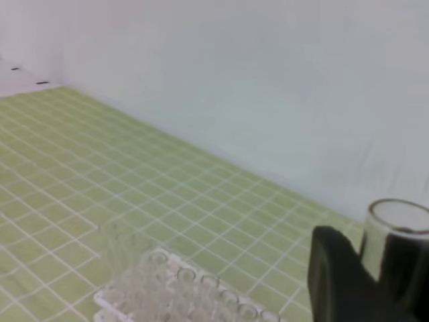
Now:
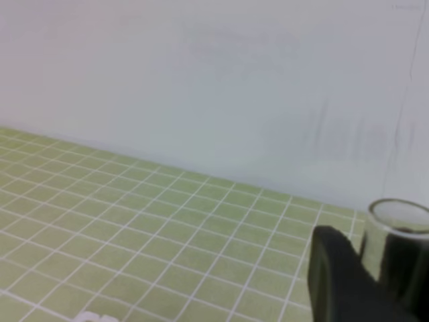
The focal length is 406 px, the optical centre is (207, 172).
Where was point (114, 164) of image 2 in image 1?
[187, 152]
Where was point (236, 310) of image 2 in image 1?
[262, 280]
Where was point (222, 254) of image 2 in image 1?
[260, 239]
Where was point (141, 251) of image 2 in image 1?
[198, 223]
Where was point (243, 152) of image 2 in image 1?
[295, 164]
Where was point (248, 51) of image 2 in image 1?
[316, 84]
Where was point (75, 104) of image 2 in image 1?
[167, 98]
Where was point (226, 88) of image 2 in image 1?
[292, 109]
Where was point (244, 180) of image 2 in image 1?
[291, 188]
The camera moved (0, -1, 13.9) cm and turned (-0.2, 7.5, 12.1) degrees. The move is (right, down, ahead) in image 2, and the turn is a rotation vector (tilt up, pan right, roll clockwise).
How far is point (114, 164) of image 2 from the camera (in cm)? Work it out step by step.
Match in image 1: (187, 152)
Lens distortion: small
With the camera's turn undone = (187, 152) rotated by (0.2, -7.5, -12.1) degrees = (129, 161)
Parallax in x = 129 - 114 = 15 px
Pixels from centre = 129 - 207 = -78 px
Depth = (focal length × move right - pixels from centre × move ahead) / parallax = (406 × 0 - (-78) × 13.9) / 15 = (0 - (-1084.2)) / 15 = 1084.2 / 15 = 72.3 cm
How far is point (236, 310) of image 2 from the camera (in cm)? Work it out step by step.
Match in image 1: (262, 280)
Lens distortion: small
With the camera's turn undone = (262, 280) rotated by (0.2, -7.5, -12.1) degrees = (230, 269)
Parallax in y = 269 - 310 = -41 px
Pixels from centre = 269 - 172 = 97 px
Depth = (focal length × move down - pixels from centre × move ahead) / parallax = (406 × (-1) - 97 × 13.9) / (-41) = (-406 - 1348.3) / (-41) = -1754.3 / (-41) = 42.8 cm
